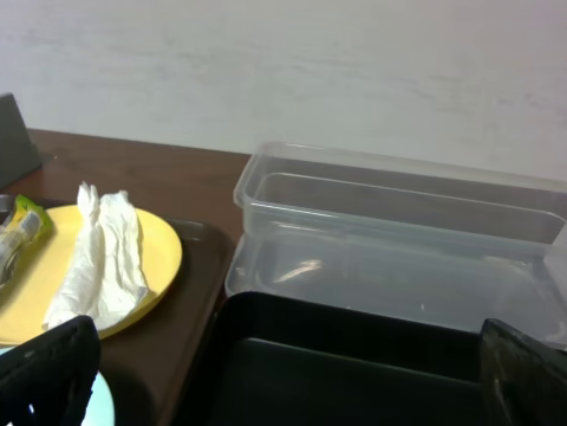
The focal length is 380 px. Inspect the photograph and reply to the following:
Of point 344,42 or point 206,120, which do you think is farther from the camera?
point 206,120

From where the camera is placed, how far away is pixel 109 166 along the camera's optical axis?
0.541 m

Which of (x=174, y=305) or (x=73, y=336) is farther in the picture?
(x=174, y=305)

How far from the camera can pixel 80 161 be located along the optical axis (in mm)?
548

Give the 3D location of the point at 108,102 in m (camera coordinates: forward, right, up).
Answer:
(0.600, -0.276, 0.174)

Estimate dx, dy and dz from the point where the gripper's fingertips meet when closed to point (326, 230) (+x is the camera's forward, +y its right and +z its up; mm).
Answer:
(199, 33, 21)

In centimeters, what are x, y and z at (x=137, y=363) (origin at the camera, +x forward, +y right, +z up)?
(27.3, -10.4, -10.8)

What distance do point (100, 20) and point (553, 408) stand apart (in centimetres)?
64.3

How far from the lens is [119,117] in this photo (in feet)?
2.005

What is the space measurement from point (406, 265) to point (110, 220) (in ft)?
0.957

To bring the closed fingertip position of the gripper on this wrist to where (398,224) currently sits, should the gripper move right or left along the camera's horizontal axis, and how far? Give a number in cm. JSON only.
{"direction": "right", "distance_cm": 8.6}

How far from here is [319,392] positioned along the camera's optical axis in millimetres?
268

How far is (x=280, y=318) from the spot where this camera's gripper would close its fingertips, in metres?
0.205

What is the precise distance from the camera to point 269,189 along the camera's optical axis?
1.281 ft

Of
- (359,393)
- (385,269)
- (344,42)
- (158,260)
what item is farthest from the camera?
(344,42)

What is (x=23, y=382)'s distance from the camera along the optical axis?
0.069m

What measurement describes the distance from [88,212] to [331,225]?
0.258m

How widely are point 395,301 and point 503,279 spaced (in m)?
0.088

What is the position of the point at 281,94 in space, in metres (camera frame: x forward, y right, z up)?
(0.573, -0.002, 0.178)

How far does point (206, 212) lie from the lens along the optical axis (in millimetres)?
463

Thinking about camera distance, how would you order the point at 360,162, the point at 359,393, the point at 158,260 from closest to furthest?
the point at 359,393, the point at 158,260, the point at 360,162

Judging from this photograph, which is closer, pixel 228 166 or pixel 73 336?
pixel 73 336

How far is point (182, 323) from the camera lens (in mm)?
308

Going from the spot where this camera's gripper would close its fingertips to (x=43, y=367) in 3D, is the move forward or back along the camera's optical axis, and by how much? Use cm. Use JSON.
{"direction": "back", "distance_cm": 2.0}

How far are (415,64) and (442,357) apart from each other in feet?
1.345

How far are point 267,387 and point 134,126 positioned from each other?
493 millimetres

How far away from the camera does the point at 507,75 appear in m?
0.535
